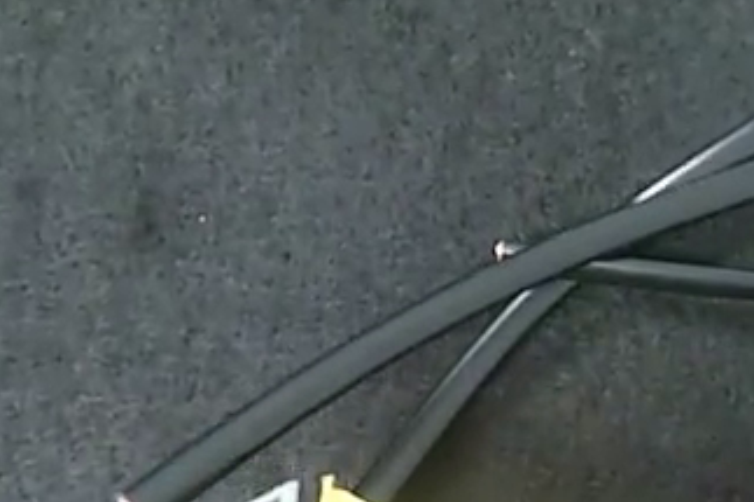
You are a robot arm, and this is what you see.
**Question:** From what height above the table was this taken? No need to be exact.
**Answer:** The camera is at 149 mm.

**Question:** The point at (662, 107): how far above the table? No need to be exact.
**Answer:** It's 0 mm up.

